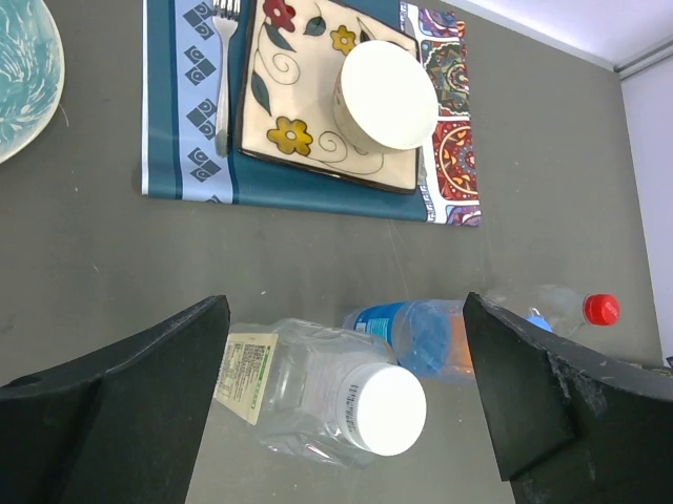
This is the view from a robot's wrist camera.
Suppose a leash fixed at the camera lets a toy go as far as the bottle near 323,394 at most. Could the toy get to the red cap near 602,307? no
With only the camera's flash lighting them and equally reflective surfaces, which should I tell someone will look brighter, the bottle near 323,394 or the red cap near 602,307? the bottle
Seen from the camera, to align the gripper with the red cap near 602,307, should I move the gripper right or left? right
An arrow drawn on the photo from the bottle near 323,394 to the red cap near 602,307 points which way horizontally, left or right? right
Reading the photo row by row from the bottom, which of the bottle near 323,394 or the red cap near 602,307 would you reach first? the bottle
